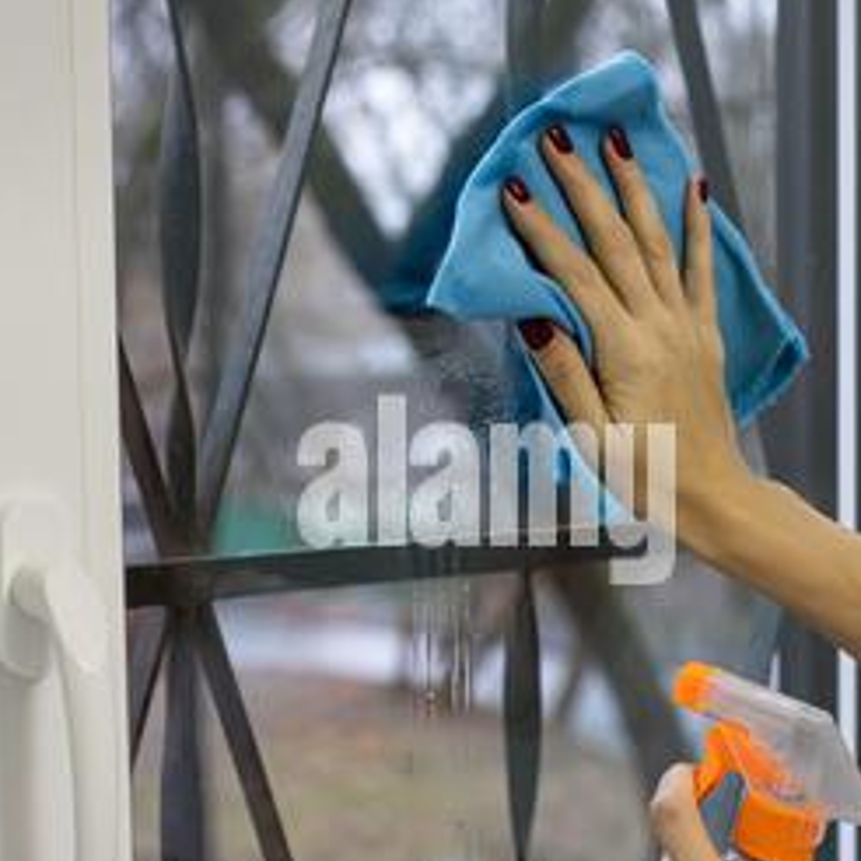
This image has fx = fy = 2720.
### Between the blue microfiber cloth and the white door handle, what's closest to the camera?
white door handle

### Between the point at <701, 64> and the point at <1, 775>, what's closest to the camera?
point at <1, 775>

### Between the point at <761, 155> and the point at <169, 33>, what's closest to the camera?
point at <169, 33>

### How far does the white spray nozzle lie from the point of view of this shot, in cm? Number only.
103.6

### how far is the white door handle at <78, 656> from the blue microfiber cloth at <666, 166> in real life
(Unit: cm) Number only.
33.3

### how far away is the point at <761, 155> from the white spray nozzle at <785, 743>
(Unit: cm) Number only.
30.9

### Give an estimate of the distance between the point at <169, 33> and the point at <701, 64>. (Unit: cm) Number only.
26.8

